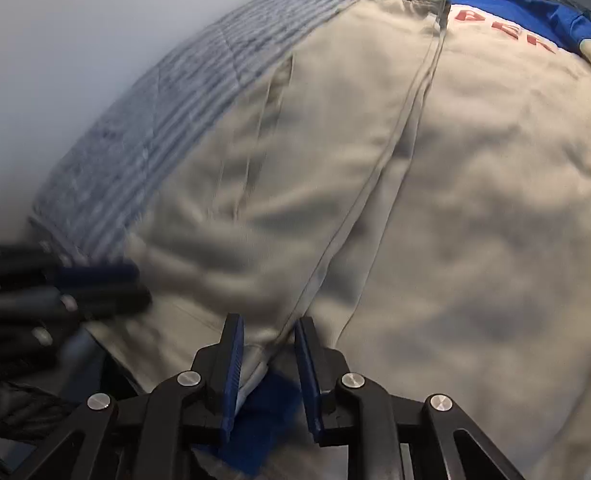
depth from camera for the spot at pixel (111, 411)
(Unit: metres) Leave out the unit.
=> 0.05
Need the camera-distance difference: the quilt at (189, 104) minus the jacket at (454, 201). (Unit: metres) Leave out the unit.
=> 0.12
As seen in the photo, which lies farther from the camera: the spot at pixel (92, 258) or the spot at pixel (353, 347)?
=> spot at pixel (92, 258)
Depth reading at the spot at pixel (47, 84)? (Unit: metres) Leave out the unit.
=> 0.25
